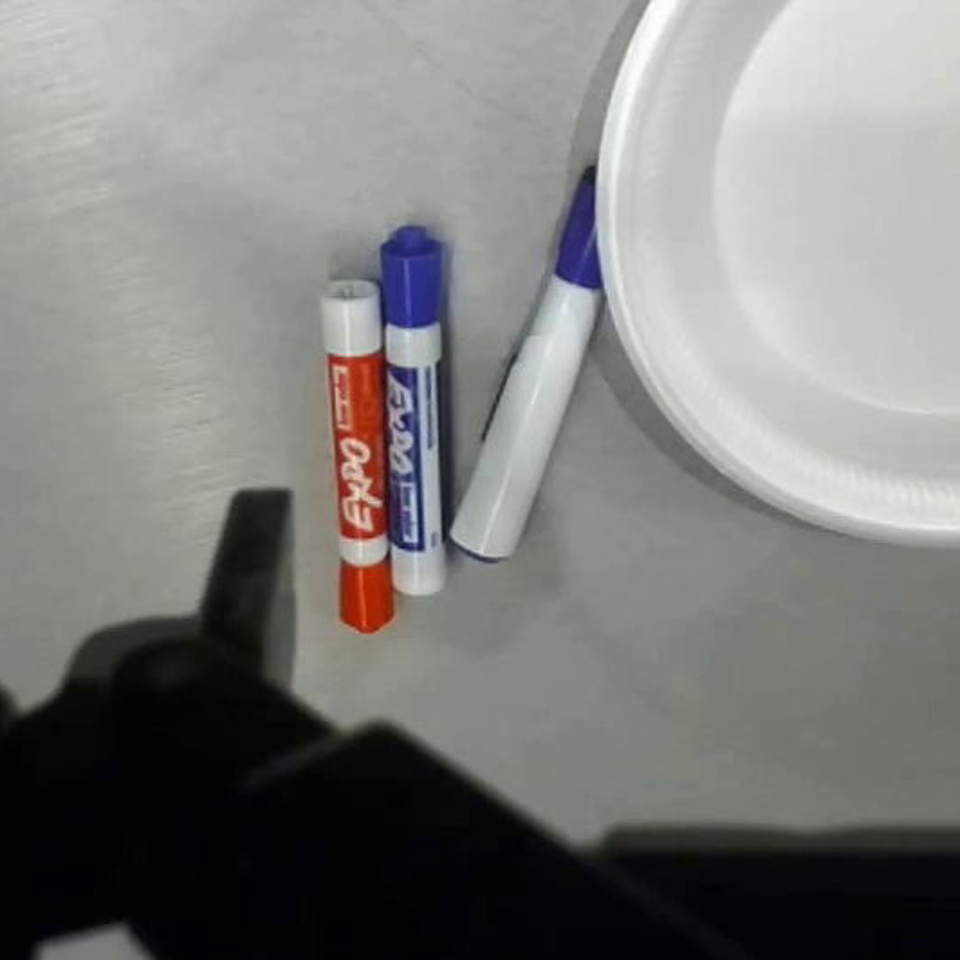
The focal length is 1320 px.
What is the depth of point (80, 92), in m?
0.382
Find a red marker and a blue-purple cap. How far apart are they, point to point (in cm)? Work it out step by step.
Red marker: pixel (354, 300), depth ≈ 38.7 cm
Blue-purple cap: pixel (410, 249), depth ≈ 38.2 cm
Gap across the image ≈ 2.2 cm
Depth gap = 38.7 - 38.2 = 0.5 cm
Straight-line distance = sqrt(gap across the image^2 + depth gap^2) = sqrt(2.2^2 + 0.5^2) = 2.3 cm
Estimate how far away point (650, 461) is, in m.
0.424
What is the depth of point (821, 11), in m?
0.359
